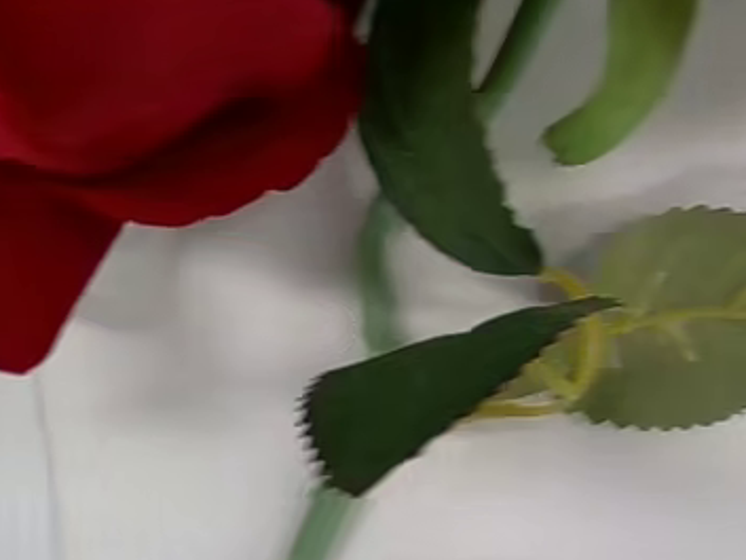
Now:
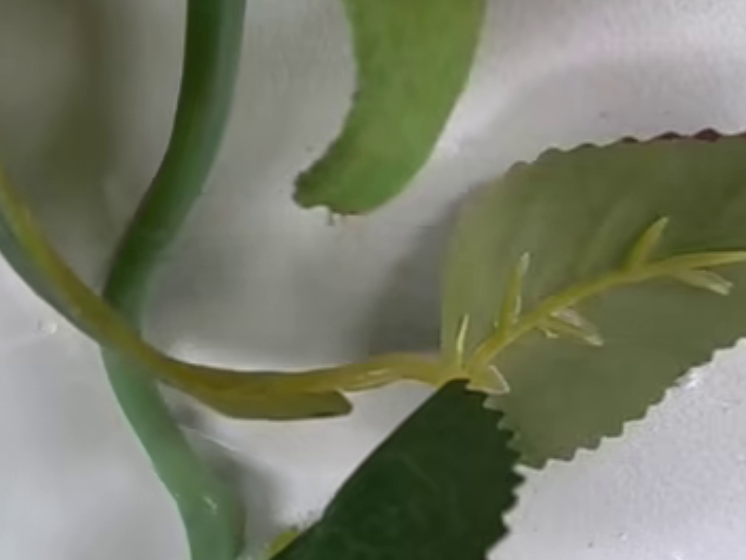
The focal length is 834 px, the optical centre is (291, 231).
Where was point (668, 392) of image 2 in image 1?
[733, 416]
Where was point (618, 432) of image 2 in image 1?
[687, 428]
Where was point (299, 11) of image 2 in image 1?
[561, 67]
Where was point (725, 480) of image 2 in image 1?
out of view
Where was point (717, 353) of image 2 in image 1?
out of view
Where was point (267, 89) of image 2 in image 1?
[522, 110]
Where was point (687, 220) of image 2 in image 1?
out of view
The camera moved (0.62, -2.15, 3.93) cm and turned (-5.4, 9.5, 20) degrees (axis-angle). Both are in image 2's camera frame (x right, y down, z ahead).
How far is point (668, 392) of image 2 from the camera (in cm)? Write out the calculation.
Same point in image 1: (733, 416)
Lens distortion: small
Corrected for the turn = (733, 416) rotated by (5.4, -9.5, -20) degrees = (588, 200)
Parallax in y = 200 − 392 = -192 px
Pixels from centre = 200 − 231 = -31 px
Depth = (focal length × move down − pixels from centre × move ahead) / parallax = (834 × (-2.15) − (-31) × 3.93) / (-192) = (-1793.1 − (-121.83)) / (-192) = -1671.27 / (-192) = 8.7 cm
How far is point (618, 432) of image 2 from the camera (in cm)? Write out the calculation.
Same point in image 1: (687, 428)
Lens distortion: small
Corrected for the turn = (687, 428) rotated by (5.4, -9.5, -20) degrees = (554, 225)
Parallax in y = 225 − 432 = -207 px
Pixels from centre = 225 − 231 = -6 px
Depth = (focal length × move down − pixels from centre × move ahead) / parallax = (834 × (-2.15) − (-6) × 3.93) / (-207) = (-1793.1 − (-23.58)) / (-207) = -1769.52 / (-207) = 8.5 cm
